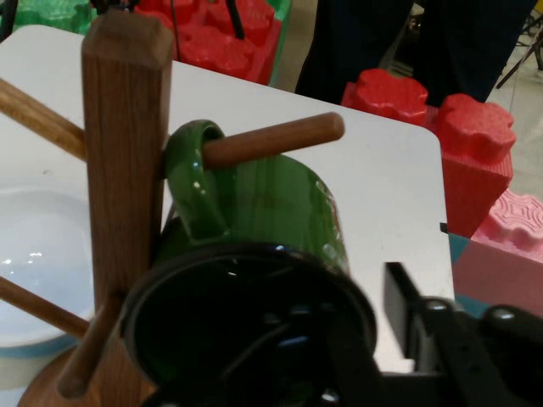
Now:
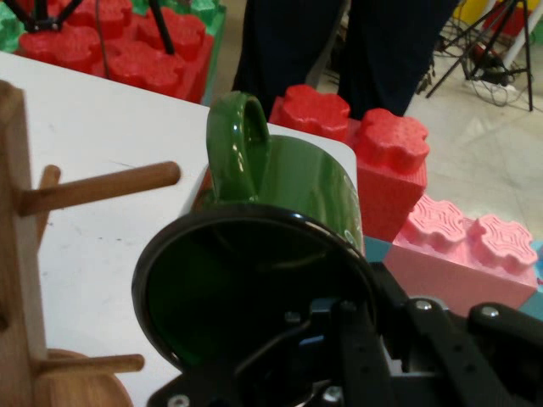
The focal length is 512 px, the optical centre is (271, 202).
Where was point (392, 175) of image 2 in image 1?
[475, 165]
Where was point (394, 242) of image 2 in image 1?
[473, 238]
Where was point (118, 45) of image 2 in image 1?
[188, 30]
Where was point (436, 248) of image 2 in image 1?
[518, 245]
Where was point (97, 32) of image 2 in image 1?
[168, 17]
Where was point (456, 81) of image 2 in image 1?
[527, 71]
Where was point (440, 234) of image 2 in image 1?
[524, 230]
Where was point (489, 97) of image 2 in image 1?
out of view
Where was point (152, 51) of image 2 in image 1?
[222, 35]
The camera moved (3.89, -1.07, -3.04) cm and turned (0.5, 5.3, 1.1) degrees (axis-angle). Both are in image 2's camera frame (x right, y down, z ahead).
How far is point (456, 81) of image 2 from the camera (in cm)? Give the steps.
In image 1: (527, 71)
Lens distortion: small
With the camera's turn undone = (527, 71) rotated by (-0.5, -5.3, -1.1) degrees = (467, 77)
Parallax in x = 467 - 456 = 11 px
Pixels from centre = 467 - 271 = 196 px
Depth = (focal length × move right - pixels from centre × move ahead) / parallax = (512 × 3.89 - 196 × (-3.04)) / 11 = (1991.68 - (-595.84)) / 11 = 2587.52 / 11 = 235.2 cm
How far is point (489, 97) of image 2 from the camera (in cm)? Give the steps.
In image 1: out of view, so can't triangulate
Estimated depth ≈ 235.9 cm
